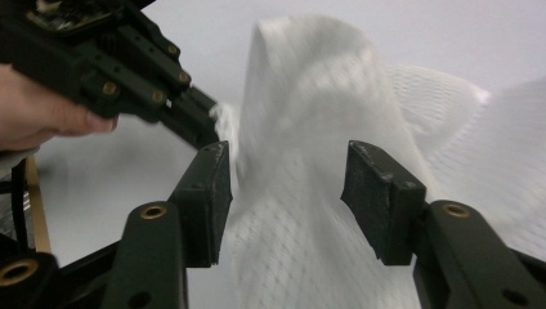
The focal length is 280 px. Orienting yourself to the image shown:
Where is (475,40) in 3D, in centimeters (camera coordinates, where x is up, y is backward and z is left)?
(10.1, -24.7, -18.1)

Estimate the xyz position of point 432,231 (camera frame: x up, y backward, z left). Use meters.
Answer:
(-0.018, -0.064, -0.037)

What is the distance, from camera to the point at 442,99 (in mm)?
224

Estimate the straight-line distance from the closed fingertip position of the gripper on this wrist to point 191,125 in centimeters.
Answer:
9.3

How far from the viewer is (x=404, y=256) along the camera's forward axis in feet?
0.24

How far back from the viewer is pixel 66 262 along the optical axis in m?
0.24

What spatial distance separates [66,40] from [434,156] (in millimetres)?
246

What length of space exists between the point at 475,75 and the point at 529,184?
0.10 meters

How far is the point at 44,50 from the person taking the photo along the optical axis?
0.14 m

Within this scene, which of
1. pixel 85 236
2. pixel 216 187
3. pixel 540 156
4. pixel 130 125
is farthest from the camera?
pixel 130 125

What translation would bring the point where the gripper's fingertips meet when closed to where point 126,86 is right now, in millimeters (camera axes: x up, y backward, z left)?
(45, -46, 91)

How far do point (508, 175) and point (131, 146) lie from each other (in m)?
0.32

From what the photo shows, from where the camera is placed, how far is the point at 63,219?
265 millimetres

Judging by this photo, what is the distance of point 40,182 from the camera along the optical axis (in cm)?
30.0

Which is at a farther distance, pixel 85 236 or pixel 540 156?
pixel 85 236

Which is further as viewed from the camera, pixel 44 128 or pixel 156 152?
pixel 156 152

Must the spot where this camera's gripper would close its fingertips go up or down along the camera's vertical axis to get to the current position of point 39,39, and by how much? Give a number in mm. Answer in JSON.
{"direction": "up", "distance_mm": 64}

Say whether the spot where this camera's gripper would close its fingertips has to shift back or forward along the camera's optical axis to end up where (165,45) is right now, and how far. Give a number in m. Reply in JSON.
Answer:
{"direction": "forward", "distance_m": 0.075}

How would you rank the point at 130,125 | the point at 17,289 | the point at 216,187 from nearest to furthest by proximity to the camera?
1. the point at 17,289
2. the point at 216,187
3. the point at 130,125

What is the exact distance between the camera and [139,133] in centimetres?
29.6

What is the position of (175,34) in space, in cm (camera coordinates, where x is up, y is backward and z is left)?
(16.2, -37.5, 13.0)

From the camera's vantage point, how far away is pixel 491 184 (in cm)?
18.5

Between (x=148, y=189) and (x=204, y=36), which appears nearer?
(x=148, y=189)

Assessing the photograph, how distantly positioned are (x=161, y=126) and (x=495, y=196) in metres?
0.29

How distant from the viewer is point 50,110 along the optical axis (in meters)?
0.17

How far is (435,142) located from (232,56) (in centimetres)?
22.6

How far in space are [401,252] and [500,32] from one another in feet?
0.89
